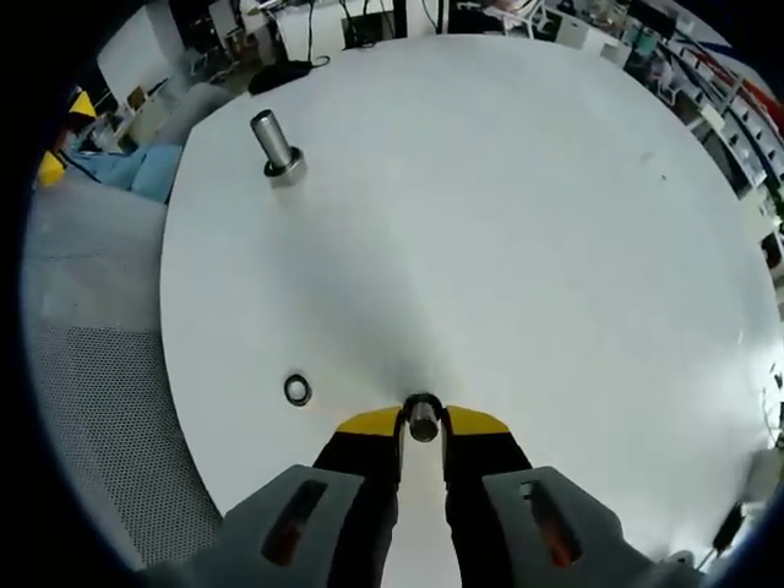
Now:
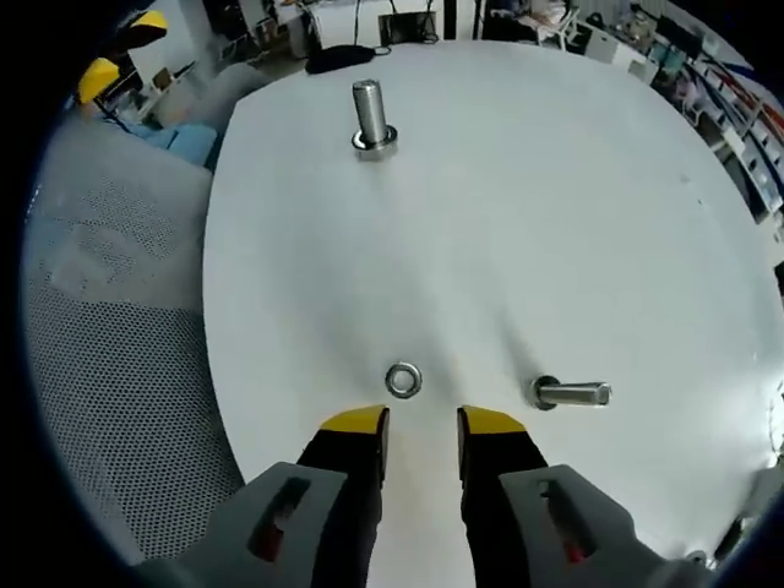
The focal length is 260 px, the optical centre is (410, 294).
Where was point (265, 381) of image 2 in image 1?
[205, 396]
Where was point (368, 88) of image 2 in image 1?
[263, 120]
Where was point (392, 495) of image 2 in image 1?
hidden
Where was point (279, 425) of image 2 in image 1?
[218, 434]
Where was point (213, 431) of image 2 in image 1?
[180, 442]
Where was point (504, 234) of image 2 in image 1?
[402, 244]
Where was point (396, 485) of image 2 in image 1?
hidden
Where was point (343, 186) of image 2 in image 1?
[260, 213]
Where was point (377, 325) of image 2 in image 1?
[281, 345]
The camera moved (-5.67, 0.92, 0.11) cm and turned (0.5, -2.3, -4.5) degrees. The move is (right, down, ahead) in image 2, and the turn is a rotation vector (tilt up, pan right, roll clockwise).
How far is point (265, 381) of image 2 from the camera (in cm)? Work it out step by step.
Match in image 1: (205, 396)
Lens distortion: too large to triangulate
Depth by eye: about 13.4 cm
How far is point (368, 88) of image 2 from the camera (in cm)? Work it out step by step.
Match in image 1: (263, 120)
Lens distortion: too large to triangulate
Depth by eye: about 12.6 cm
